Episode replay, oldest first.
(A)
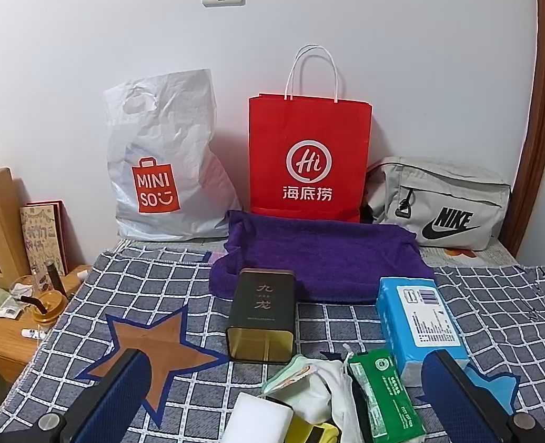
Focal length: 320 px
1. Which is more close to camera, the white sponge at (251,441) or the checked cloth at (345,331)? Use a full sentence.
When the white sponge at (251,441) and the checked cloth at (345,331) are compared by distance to the camera, the closer is the white sponge.
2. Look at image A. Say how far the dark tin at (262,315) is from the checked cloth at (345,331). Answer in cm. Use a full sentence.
The Euclidean distance from the dark tin at (262,315) to the checked cloth at (345,331) measures 13.4 centimetres.
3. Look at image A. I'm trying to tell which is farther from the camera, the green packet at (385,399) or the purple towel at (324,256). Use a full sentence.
Of the pair the green packet at (385,399) and the purple towel at (324,256), the one farther out is the purple towel.
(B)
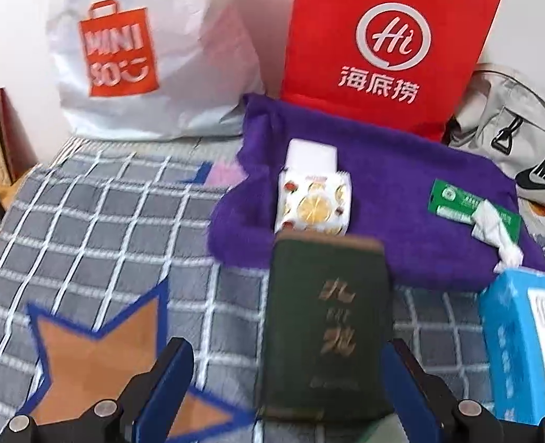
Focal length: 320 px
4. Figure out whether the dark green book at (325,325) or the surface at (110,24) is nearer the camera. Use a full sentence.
Checking the surface at (110,24) against the dark green book at (325,325), the one with less depth is the dark green book at (325,325).
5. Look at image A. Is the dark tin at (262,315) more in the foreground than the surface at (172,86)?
Yes.
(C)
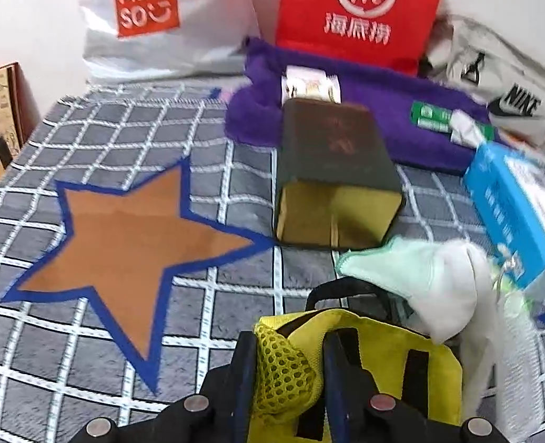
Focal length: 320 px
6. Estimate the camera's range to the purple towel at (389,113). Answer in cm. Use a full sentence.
Looking through the camera, the purple towel at (389,113) is about 39.4 centimetres away.
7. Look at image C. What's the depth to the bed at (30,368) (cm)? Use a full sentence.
The bed at (30,368) appears at a camera distance of 14.0 centimetres.
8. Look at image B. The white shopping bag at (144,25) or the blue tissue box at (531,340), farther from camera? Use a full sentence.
Looking at the white shopping bag at (144,25) and the blue tissue box at (531,340), the one further back is the white shopping bag.
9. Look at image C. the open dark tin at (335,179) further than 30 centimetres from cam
No.
